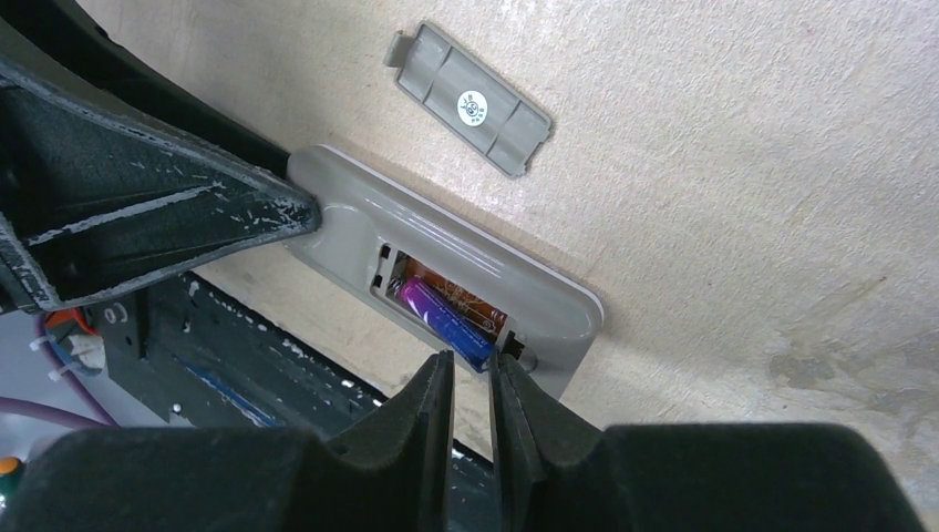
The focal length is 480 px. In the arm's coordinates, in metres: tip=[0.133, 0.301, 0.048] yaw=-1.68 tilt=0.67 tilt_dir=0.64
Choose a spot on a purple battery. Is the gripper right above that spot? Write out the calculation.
Purple battery: at (419, 296)
Where the gripper would land: (499, 333)
Error right in the picture ≈ -0.030 m
Error up in the picture ≈ 0.009 m
Picture right, in the arm's axes = (cos(yaw), sin(yaw)) = (cos(-1.68), sin(-1.68)) = (-0.109, -0.994)
Picture up, in the arm's axes = (-sin(yaw), cos(yaw)) = (0.994, -0.109)
Move = error right · picture right + error up · picture up = -0.030 · (-0.109, -0.994) + 0.009 · (0.994, -0.109) = (0.012, 0.029) m
Target = tip + move = (0.133, 0.301) + (0.012, 0.029) = (0.145, 0.330) m
Length of the move = √(0.012² + 0.029²) = 0.031 m
Lined up (within 0.02 m)? 0.031 ≥ 0.02, so no
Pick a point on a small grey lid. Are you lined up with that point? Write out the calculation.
Small grey lid: at (457, 89)
Where the gripper would land: (499, 333)
Error right in the picture ≈ -0.023 m
Error up in the picture ≈ 0.078 m
Picture right, in the arm's axes = (cos(yaw), sin(yaw)) = (cos(-1.68), sin(-1.68)) = (-0.109, -0.994)
Picture up, in the arm's axes = (-sin(yaw), cos(yaw)) = (0.994, -0.109)
Move = error right · picture right + error up · picture up = -0.023 · (-0.109, -0.994) + 0.078 · (0.994, -0.109) = (0.080, 0.014) m
Target = tip + move = (0.133, 0.301) + (0.080, 0.014) = (0.213, 0.315) m
Length of the move = √(0.080² + 0.014²) = 0.081 m
Lined up (within 0.02 m)? 0.081 ≥ 0.02, so no
